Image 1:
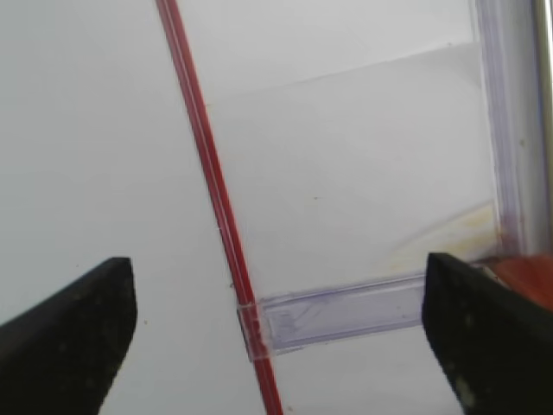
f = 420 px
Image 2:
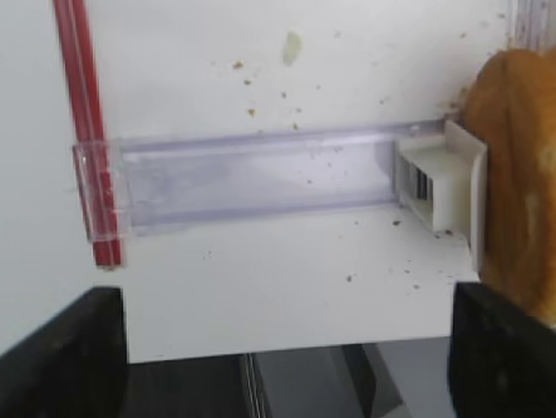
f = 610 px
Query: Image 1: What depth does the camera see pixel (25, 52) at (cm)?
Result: Somewhere near 23.3 centimeters.
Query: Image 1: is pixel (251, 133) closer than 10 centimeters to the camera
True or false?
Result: False
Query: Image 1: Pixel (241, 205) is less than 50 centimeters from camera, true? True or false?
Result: True
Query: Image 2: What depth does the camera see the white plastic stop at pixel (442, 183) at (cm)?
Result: Looks like 20.2 centimeters.
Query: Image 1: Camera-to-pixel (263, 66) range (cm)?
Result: Approximately 23.1 centimeters.
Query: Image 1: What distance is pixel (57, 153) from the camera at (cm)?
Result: Approximately 24.8 centimeters.
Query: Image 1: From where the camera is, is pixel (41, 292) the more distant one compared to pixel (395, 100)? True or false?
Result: True
